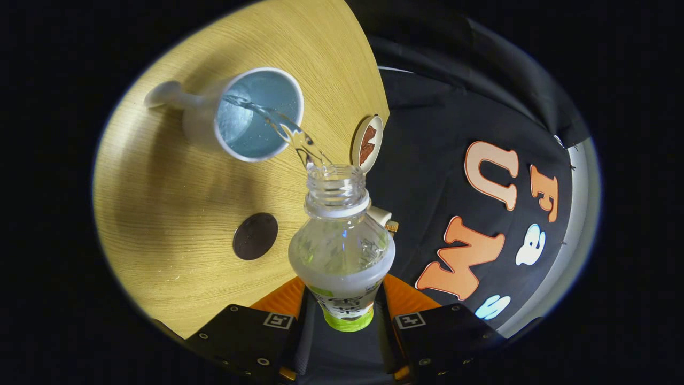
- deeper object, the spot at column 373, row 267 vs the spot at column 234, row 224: the spot at column 234, row 224
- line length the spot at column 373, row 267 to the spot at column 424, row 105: 85 centimeters
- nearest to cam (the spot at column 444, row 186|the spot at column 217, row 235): the spot at column 217, row 235
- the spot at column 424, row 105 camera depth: 65 centimeters
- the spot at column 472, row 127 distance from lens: 56 centimeters
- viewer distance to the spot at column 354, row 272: 8 centimeters
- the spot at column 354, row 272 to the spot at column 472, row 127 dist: 84 centimeters
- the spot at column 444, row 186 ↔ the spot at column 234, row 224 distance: 65 centimeters
